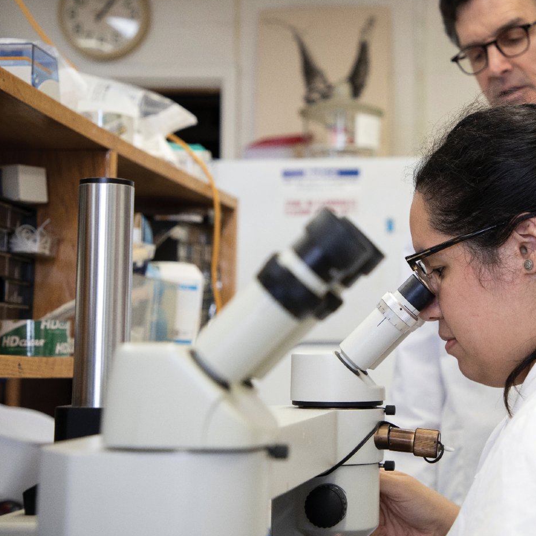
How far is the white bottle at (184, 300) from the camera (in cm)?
168.5
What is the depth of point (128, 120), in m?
1.594
